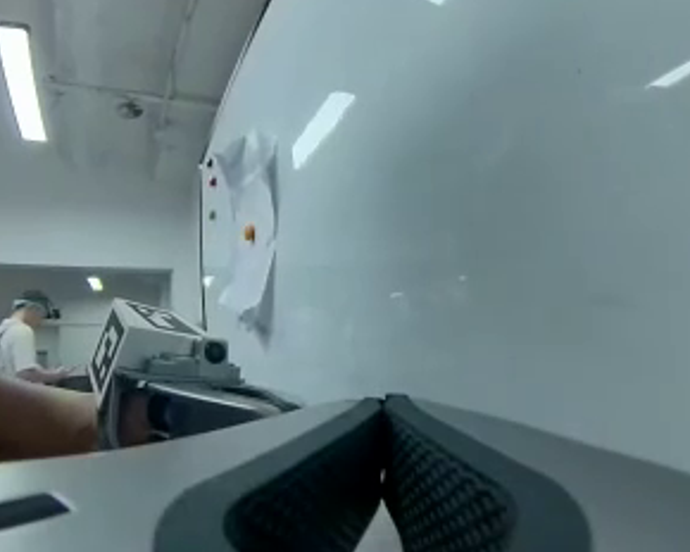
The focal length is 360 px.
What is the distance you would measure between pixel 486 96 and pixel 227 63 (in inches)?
107.46

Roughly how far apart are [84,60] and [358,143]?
2877 mm

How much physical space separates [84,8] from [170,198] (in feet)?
7.743

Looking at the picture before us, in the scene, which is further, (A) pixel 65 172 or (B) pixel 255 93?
(A) pixel 65 172

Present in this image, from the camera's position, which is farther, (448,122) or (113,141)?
(113,141)

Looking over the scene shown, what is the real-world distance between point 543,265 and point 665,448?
0.096m

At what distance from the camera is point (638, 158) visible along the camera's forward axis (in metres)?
0.112

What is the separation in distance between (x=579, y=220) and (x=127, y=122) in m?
3.510

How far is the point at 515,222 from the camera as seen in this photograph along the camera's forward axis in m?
0.168

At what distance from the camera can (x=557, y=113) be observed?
142 millimetres

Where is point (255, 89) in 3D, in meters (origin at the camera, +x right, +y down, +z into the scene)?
(-0.158, -0.310, 0.558)

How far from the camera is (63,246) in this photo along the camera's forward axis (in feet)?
10.846

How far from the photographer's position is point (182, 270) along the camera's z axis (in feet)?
12.775

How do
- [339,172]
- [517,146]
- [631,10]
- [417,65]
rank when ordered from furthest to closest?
1. [339,172]
2. [417,65]
3. [517,146]
4. [631,10]

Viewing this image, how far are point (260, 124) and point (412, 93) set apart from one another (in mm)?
354

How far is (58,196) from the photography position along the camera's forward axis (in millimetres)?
3251

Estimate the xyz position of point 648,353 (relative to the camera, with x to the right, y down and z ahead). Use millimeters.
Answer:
(118, 35, 114)

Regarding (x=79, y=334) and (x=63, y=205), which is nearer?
(x=63, y=205)

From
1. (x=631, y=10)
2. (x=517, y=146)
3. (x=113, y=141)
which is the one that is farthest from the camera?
(x=113, y=141)

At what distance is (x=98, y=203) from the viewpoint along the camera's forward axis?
347.5 cm

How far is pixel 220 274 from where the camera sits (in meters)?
0.739

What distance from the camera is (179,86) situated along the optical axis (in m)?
2.456

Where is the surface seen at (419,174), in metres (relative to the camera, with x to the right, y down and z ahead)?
(0.050, -0.067, 0.231)
